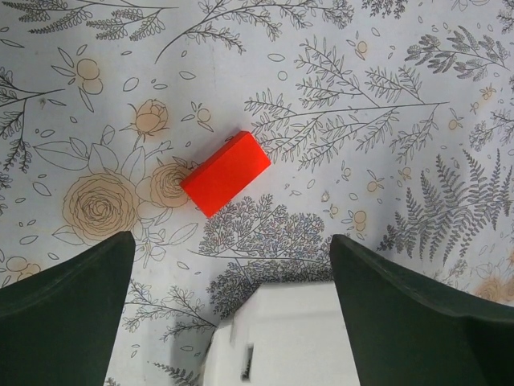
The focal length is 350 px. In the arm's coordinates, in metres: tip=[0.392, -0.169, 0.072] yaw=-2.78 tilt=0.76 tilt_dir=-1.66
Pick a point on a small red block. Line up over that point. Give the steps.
Small red block: at (212, 185)
Where the gripper would land: (199, 212)
Offset right in the image ≈ 0.008 m
Offset up in the image ≈ 0.015 m
Image right, in the arm's axes = (cos(yaw), sin(yaw)) = (cos(-2.78), sin(-2.78)) = (-0.935, -0.354)
Image up, in the arm's axes = (-sin(yaw), cos(yaw)) = (0.354, -0.935)
Move = offset right * image right + offset up * image up = 0.008 * (-0.935, -0.354) + 0.015 * (0.354, -0.935) = (-0.002, -0.017) m
New position = tip + move = (0.392, -0.169) + (-0.002, -0.017) = (0.390, -0.186) m
Length of the move = sqrt((-0.002)^2 + (-0.017)^2) = 0.017 m
Lined up before moving (within 0.02 m)? 0.017 < 0.02, so yes
